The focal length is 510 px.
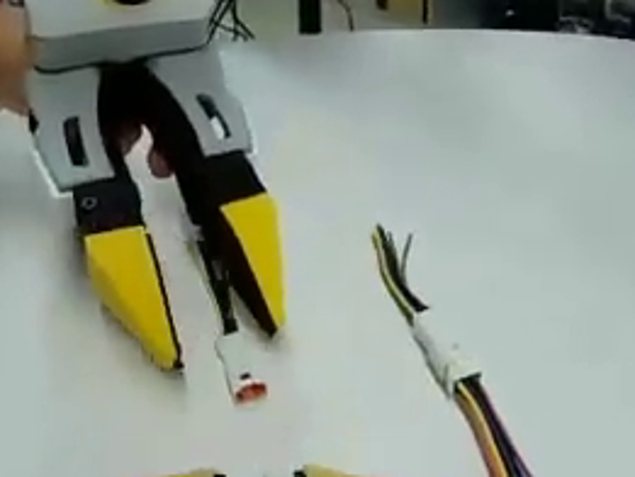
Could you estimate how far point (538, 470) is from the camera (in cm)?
13.3

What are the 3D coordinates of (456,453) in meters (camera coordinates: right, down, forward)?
(0.043, 0.063, 0.140)

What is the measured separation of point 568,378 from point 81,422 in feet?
0.546

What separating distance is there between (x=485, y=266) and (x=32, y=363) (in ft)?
0.623

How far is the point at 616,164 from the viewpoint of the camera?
0.317 m

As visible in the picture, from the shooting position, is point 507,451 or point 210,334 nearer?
point 507,451

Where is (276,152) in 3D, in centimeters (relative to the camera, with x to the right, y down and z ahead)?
(-2.5, -5.4, 31.7)

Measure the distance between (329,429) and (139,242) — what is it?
85mm

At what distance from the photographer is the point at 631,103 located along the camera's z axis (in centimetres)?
45.2

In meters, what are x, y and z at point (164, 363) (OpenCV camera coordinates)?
(-0.048, 0.040, 0.154)

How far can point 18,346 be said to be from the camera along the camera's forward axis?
170 millimetres

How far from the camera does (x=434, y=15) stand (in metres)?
4.569

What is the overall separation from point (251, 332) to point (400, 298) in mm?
59

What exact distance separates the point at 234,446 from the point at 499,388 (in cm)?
8.9

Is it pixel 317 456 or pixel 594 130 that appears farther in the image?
pixel 594 130

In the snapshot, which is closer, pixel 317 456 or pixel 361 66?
pixel 317 456

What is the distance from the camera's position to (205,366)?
0.553 feet

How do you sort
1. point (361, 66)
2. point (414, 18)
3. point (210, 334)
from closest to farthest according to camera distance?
point (210, 334) < point (361, 66) < point (414, 18)

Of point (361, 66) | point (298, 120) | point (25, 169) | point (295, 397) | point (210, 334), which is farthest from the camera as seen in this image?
point (361, 66)

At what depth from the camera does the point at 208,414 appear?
15.1cm

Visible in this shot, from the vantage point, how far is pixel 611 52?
687 mm

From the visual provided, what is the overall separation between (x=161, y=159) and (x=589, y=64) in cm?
61.0

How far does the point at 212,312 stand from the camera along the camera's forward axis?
0.192 meters
